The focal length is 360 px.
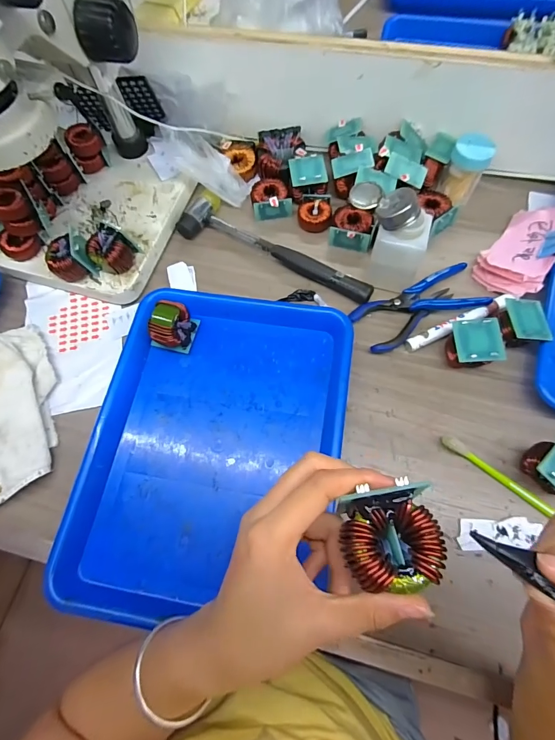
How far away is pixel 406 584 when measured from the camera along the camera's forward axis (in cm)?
16.3

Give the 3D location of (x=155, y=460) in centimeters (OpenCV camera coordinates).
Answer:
(-12.9, 9.6, 38.6)

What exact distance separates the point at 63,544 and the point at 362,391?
330 mm

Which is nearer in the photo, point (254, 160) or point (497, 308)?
point (497, 308)

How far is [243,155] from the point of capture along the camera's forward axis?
510mm

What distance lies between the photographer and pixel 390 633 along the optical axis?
0.325 m

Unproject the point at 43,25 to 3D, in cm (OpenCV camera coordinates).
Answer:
(-20.5, -30.1, 31.9)

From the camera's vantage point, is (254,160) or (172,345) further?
(254,160)

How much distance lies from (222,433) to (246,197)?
1.076 feet

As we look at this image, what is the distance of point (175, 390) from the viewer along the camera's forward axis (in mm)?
414

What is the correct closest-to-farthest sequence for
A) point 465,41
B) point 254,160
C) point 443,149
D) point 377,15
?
point 443,149
point 254,160
point 465,41
point 377,15

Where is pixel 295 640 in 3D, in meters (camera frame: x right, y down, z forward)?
(0.008, 0.123, 0.166)

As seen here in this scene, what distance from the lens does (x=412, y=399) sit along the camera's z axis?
40.0cm

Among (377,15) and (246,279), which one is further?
(377,15)

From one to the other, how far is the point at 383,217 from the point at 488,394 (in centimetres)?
21.8

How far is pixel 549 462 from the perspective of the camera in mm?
322

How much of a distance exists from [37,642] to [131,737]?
3.478 ft

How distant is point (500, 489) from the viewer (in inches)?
13.87

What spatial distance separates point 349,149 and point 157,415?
40.1 cm

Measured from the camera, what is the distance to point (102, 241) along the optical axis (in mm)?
419

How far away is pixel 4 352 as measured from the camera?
1.311 feet

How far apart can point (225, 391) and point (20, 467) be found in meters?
0.218

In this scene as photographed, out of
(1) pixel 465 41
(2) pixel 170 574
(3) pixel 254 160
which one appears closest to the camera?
(2) pixel 170 574
